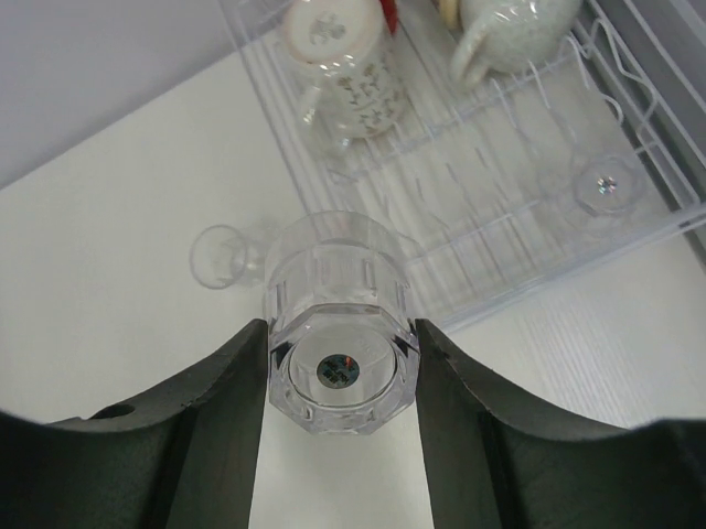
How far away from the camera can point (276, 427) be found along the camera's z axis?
1.484ft

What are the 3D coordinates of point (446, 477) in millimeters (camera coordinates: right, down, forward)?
(20, 45, 92)

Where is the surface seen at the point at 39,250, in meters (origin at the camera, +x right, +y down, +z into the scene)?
(-0.423, -0.024, 0.575)

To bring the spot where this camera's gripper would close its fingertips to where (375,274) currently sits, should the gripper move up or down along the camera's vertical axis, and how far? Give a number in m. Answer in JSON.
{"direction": "up", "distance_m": 0.018}

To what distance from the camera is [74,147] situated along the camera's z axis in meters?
0.584

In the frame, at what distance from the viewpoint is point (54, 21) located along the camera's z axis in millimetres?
424

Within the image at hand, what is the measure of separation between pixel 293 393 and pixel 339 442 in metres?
0.333

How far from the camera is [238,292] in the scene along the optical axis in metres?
0.486

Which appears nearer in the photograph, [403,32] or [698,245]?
[698,245]

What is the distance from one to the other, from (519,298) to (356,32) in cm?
26.9

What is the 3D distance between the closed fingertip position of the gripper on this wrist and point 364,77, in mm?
268

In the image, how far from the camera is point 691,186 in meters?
0.365

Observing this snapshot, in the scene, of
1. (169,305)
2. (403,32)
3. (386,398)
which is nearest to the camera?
(386,398)

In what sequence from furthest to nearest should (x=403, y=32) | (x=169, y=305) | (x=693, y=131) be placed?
(x=169, y=305) > (x=403, y=32) > (x=693, y=131)

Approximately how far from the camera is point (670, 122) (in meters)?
0.360

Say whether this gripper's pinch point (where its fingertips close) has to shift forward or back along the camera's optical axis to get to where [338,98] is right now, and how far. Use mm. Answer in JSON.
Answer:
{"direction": "forward", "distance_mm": 215}

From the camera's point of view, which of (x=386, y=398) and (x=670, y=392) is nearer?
(x=386, y=398)

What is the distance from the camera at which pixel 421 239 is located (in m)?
0.438

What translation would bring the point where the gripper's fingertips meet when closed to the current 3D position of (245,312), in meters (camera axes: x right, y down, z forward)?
(-0.116, 0.029, 0.331)

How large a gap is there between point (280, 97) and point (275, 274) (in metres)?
0.418

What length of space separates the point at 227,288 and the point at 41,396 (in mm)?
295

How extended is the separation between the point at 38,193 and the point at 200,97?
0.896 feet

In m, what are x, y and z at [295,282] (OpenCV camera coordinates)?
(-0.018, 0.004, 0.133)

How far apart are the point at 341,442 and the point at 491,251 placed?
0.240 m

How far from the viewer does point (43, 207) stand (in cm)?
58.3

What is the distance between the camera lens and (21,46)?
0.435 m
